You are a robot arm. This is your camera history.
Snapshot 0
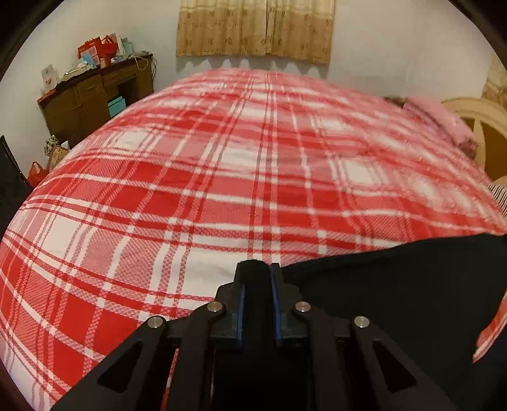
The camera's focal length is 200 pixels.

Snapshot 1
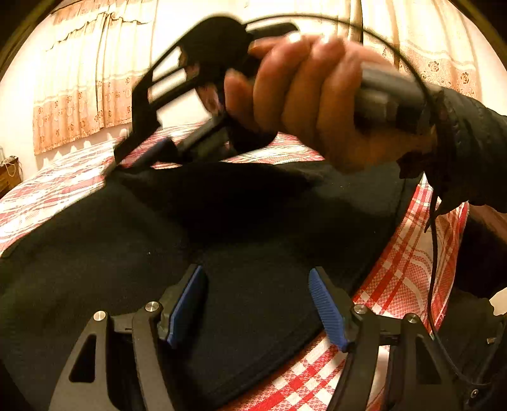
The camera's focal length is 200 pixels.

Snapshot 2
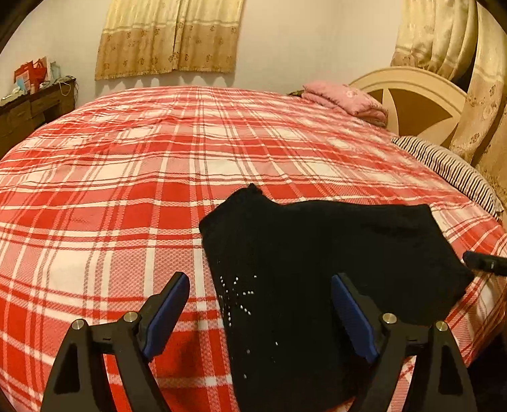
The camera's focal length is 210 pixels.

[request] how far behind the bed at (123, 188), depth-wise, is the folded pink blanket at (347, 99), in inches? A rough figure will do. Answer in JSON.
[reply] {"result_in": 34}
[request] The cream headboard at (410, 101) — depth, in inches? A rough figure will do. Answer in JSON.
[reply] {"result_in": 38}
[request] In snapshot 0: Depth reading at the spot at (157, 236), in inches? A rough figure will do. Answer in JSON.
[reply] {"result_in": 6}
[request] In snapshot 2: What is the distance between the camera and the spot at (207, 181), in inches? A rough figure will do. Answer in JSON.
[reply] {"result_in": 10}
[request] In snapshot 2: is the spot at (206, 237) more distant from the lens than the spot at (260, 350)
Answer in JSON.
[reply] {"result": true}
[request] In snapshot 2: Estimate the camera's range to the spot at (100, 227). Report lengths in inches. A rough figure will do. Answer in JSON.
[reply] {"result_in": 6}
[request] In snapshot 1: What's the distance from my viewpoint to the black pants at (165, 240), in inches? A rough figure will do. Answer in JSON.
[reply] {"result_in": 5}
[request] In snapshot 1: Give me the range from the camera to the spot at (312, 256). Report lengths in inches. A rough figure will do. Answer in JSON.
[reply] {"result_in": 5}
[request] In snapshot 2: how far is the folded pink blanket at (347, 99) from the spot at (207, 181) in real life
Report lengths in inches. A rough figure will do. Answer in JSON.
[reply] {"result_in": 48}
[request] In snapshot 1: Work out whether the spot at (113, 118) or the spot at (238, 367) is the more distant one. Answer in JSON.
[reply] {"result": "spot at (113, 118)"}
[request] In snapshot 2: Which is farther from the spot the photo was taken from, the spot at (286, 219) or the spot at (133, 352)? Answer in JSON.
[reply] {"result": "spot at (286, 219)"}
